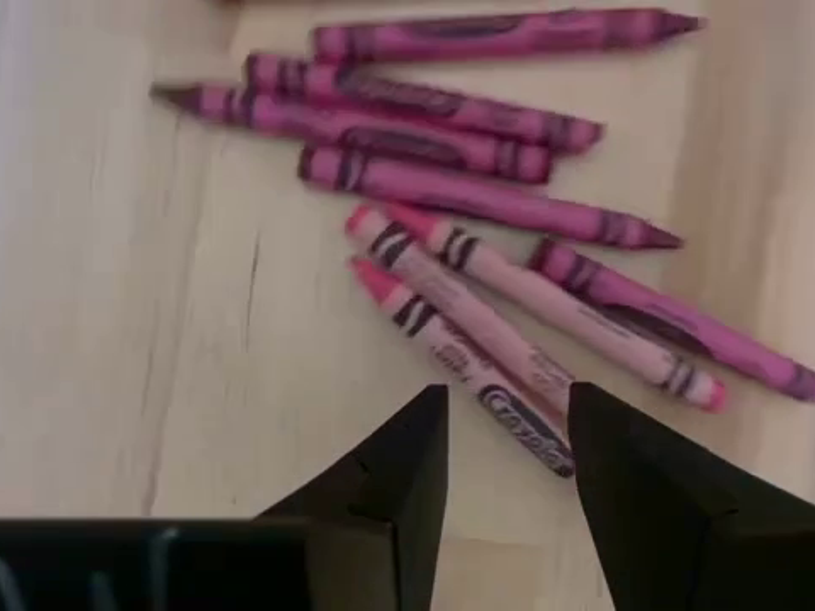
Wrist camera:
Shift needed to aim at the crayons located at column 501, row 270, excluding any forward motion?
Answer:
Move 2mm to the left and 19mm up.
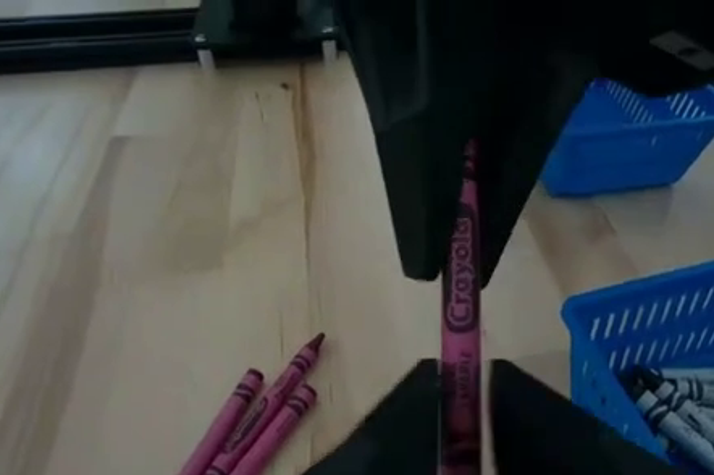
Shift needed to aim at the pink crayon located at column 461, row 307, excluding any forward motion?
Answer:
Move 2mm to the left and 16mm up.
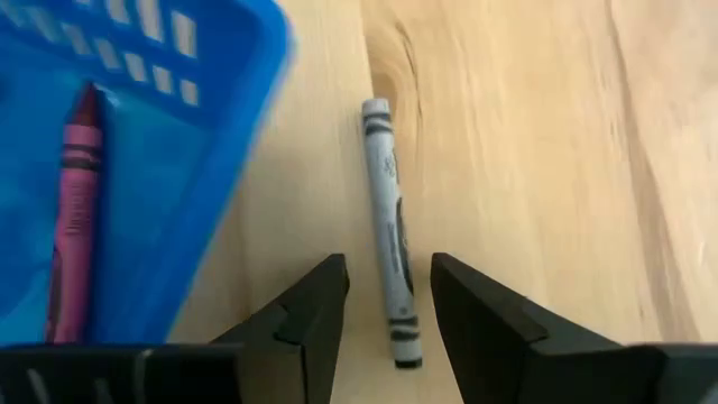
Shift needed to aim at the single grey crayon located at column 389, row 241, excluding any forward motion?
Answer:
Move 2mm to the left and 11mm up.
